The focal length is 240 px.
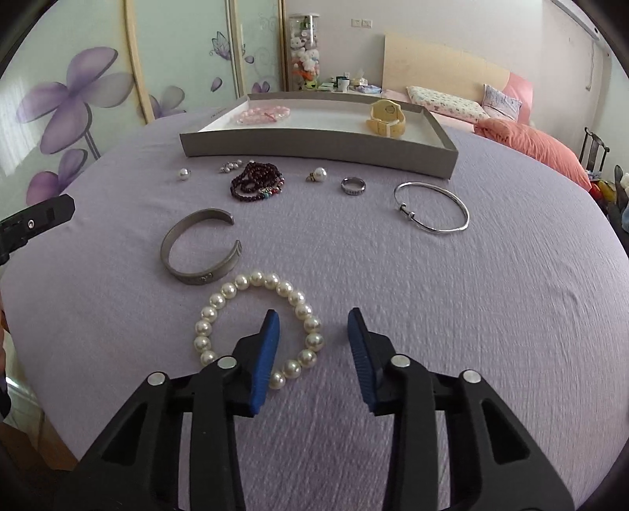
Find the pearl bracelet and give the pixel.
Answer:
[258, 326]

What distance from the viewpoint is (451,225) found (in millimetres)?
178

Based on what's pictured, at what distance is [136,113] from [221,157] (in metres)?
0.76

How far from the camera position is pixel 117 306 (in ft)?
0.43

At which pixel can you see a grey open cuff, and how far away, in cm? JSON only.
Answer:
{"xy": [197, 246], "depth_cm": 16.7}

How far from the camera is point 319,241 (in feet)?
0.55

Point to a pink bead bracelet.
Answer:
[264, 114]

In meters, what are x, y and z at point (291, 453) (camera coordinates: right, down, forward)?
(-0.010, 0.091, 0.083)

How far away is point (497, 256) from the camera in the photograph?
0.511 ft

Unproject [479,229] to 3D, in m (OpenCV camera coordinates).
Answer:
(0.144, -0.022, 0.175)

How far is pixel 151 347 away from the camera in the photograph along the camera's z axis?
11.5cm

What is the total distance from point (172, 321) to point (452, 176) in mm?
293

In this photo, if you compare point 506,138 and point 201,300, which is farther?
point 506,138

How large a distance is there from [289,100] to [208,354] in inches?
16.64

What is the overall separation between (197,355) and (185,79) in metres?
1.26

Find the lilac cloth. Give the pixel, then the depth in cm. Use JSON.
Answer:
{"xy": [472, 295], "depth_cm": 13.5}

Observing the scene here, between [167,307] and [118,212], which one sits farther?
[118,212]

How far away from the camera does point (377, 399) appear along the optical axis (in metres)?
0.06

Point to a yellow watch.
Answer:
(387, 114)

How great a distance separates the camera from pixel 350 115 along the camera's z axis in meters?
0.34

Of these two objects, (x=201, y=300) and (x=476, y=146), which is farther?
(x=476, y=146)

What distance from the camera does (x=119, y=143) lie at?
402 mm
